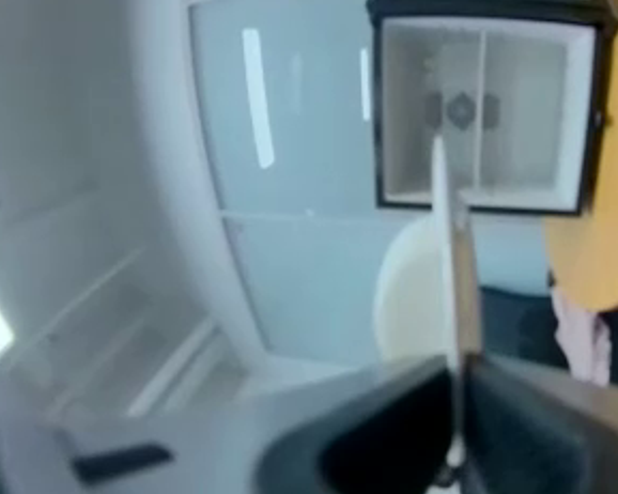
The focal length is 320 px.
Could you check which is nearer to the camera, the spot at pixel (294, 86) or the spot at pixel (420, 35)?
the spot at pixel (420, 35)
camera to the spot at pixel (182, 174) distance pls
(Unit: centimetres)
About 190 centimetres from the camera.
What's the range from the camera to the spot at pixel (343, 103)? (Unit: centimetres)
Roughly 128 centimetres.
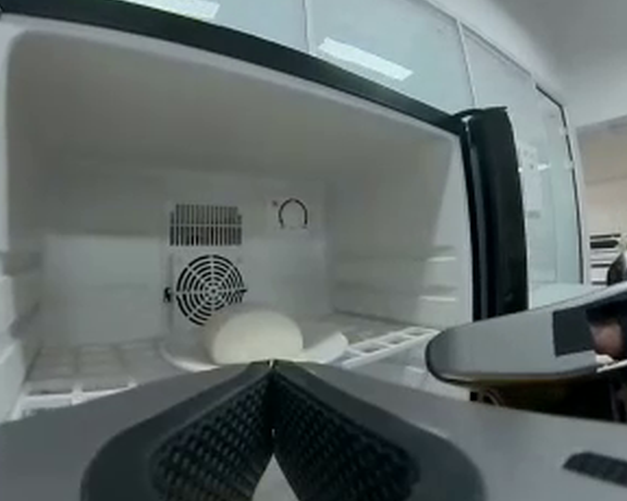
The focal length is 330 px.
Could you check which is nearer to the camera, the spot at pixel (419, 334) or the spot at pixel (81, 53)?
the spot at pixel (81, 53)
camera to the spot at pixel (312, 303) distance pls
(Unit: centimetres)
About 44 centimetres from the camera.
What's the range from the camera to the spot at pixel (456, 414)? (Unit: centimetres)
Roughly 8 centimetres.
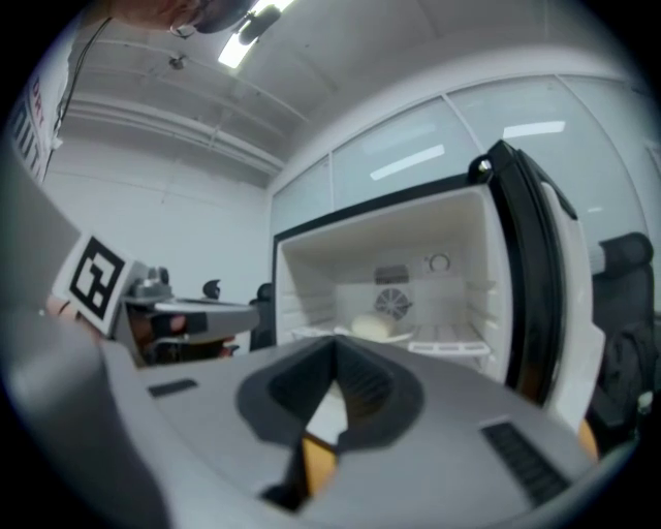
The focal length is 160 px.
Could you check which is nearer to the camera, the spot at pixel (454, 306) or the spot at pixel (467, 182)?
the spot at pixel (467, 182)
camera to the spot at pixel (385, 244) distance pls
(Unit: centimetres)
About 33 centimetres from the camera.
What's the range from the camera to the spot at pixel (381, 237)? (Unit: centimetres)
Roughly 28 centimetres.
